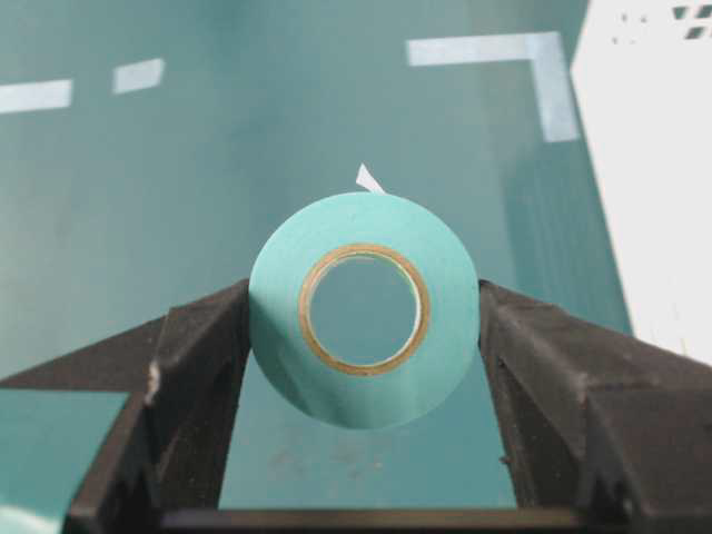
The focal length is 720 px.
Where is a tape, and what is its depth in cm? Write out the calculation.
Position in the image: (389, 392)
Edges: (361, 192), (367, 427)
Apparent span = √((367 − 361)² + (427 − 192)²) = 235 px
Real span ≈ 5.2 cm
Distance = focal length × real span / apparent span = 720 × 5.2 / 235 = 15.9 cm
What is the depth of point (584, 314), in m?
0.357
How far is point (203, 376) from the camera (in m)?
0.113
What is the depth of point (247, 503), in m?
0.326
